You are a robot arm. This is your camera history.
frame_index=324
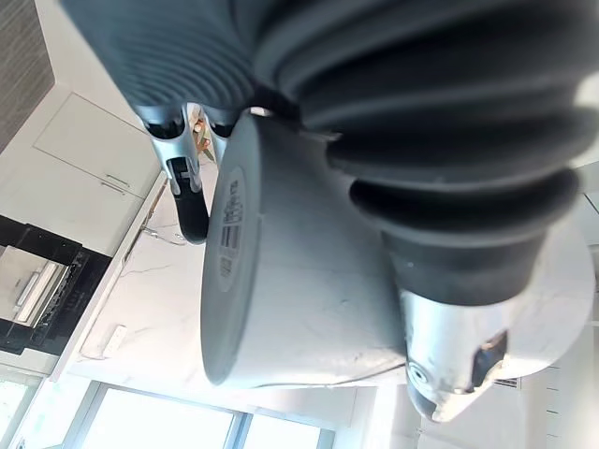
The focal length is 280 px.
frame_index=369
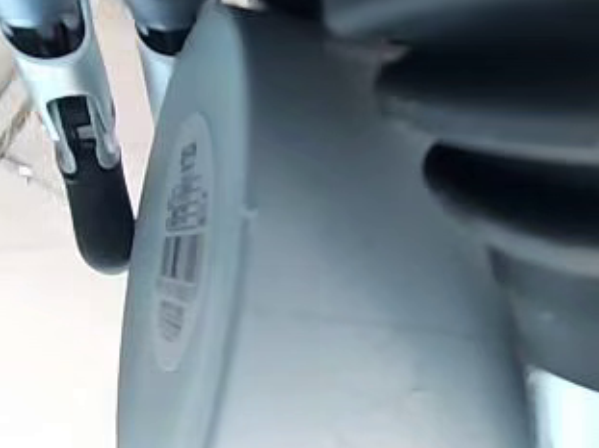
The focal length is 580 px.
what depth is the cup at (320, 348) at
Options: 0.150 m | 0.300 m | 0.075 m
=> 0.075 m
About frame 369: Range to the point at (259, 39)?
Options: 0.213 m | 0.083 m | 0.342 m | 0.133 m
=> 0.083 m
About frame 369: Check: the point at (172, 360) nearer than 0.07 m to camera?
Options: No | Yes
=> No
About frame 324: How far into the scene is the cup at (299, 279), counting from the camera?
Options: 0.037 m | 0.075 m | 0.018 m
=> 0.075 m
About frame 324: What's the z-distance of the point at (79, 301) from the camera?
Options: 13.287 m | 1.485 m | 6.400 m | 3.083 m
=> 1.485 m
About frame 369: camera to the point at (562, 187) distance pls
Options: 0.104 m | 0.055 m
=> 0.055 m
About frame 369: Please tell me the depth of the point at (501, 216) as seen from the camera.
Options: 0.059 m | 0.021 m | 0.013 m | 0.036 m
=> 0.059 m
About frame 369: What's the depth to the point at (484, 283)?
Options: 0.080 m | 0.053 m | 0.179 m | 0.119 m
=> 0.080 m
